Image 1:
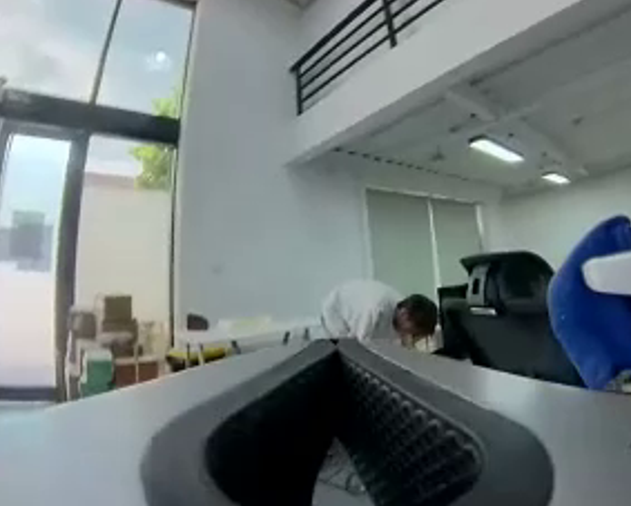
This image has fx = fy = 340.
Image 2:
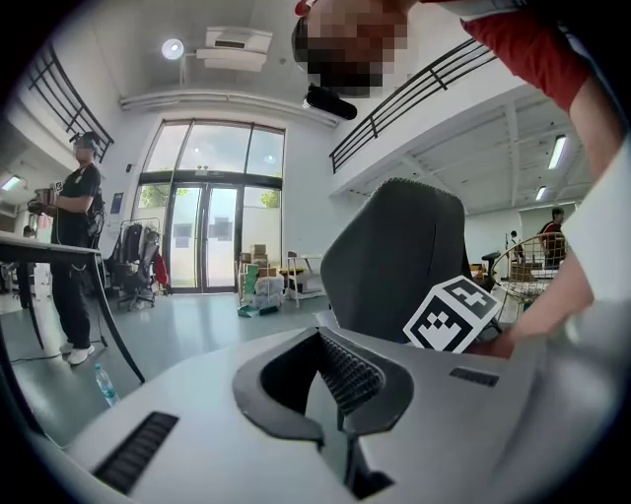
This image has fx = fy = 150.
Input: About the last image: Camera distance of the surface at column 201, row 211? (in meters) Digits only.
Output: 2.7
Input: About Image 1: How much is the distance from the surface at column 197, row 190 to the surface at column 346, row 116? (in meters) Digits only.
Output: 1.6
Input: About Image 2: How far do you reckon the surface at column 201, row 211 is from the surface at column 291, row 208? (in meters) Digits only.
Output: 2.0
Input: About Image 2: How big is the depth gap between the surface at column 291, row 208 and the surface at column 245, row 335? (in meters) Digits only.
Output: 2.0
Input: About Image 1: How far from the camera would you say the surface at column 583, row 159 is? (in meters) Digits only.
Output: 4.6
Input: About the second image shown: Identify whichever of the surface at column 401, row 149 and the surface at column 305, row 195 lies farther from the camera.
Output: surface at column 305, row 195
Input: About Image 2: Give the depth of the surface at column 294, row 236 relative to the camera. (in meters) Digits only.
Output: 3.3
